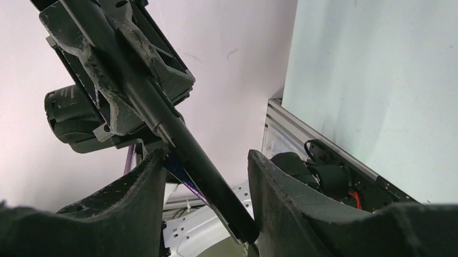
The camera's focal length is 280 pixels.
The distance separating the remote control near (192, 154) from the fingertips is 3 centimetres.
